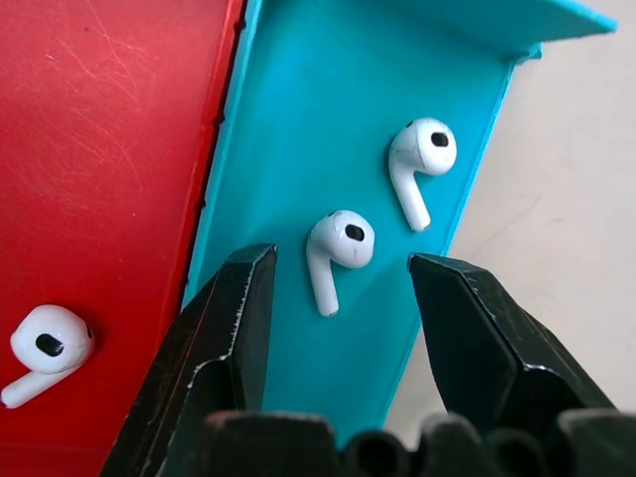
(1) What's the spatial distance between the surface at (382, 249) and the surface at (55, 230)?
Solution: Roughly 8.3 centimeters.
(2) Is the earbuds located at (338, 249) nearer to the camera than the surface at (521, 310), or the other way round?
Solution: The surface at (521, 310).
(3) Estimate the camera's range to the teal tray located at (328, 119).
Solution: Roughly 10.0 centimeters.
